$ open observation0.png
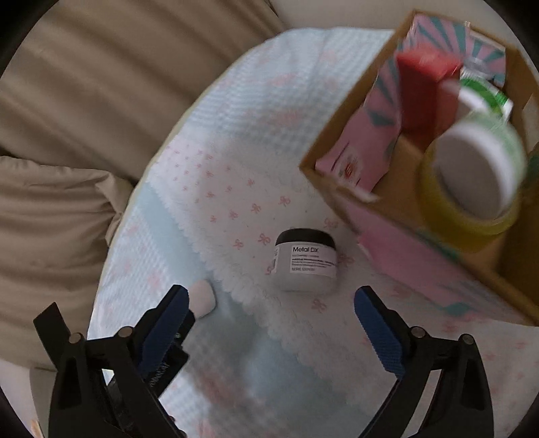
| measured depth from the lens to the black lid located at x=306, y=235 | 167 mm. |
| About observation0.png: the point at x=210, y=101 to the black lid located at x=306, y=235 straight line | 452 mm. |
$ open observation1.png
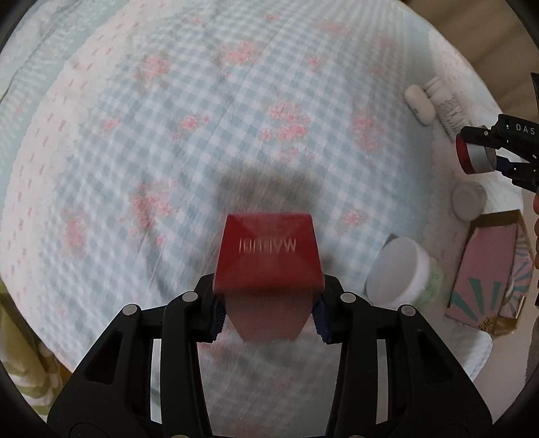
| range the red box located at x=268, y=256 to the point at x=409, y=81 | 326 mm. |
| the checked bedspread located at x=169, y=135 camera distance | 159 mm. |
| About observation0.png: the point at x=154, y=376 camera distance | 101 mm. |
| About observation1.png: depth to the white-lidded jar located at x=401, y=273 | 147 mm. |
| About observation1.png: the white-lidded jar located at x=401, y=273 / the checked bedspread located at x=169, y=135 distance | 236 mm. |
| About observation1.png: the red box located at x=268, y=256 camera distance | 83 mm. |
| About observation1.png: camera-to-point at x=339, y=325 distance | 65 mm. |
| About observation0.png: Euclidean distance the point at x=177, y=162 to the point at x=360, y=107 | 397 mm. |
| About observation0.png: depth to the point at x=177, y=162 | 406 mm. |
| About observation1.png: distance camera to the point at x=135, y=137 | 153 mm. |
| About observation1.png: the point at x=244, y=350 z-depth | 150 mm. |
